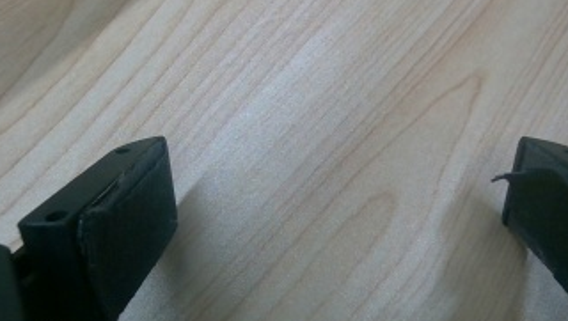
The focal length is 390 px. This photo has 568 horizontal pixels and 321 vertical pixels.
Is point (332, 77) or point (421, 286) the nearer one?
point (421, 286)

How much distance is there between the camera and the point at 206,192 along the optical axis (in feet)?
0.340

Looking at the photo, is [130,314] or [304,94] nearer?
[130,314]

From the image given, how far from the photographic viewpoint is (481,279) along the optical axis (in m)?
0.090

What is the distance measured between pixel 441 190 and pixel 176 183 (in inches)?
2.78

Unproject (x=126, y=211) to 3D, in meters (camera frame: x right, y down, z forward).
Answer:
(-0.029, 0.009, 0.073)

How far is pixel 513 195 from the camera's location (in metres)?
0.086

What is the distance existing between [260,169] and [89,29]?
76 millimetres

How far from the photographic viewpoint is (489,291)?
0.291ft

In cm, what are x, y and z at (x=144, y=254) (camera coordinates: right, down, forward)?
(-2.8, 1.9, 7.9)

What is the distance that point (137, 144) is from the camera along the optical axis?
0.089 meters

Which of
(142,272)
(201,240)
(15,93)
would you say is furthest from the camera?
(15,93)

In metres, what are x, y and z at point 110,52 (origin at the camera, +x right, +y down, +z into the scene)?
(-0.054, -0.034, 0.125)

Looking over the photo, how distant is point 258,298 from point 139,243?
3.1 centimetres

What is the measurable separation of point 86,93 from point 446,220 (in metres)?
0.109

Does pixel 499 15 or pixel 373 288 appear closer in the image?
pixel 373 288

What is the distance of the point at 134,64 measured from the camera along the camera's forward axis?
0.122 metres

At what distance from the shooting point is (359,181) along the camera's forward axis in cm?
10.2

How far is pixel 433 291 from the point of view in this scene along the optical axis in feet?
0.294

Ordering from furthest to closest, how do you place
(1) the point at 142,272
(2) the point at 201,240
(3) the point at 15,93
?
1. (3) the point at 15,93
2. (2) the point at 201,240
3. (1) the point at 142,272

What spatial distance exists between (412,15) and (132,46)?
0.299 feet

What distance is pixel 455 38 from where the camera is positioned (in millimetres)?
120

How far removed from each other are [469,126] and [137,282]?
9.3 cm
